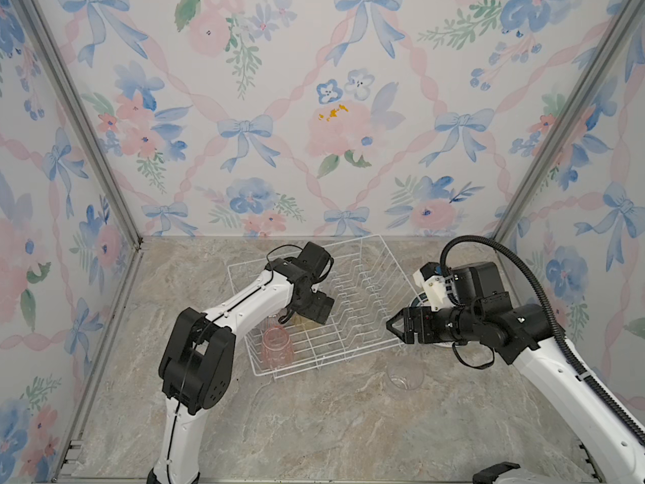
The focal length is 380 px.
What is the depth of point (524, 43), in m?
0.827
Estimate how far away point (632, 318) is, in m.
0.773
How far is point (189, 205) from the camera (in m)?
1.173
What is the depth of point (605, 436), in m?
0.426
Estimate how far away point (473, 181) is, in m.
1.102
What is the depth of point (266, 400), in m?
0.899
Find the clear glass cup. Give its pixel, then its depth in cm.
(403, 380), 92.5 cm
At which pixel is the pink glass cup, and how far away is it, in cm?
(277, 351), 87.1 cm
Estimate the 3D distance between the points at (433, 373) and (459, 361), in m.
0.310
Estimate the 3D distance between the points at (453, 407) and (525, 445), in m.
0.160
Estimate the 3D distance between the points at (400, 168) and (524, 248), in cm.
46.7
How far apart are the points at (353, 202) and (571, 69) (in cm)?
59.2
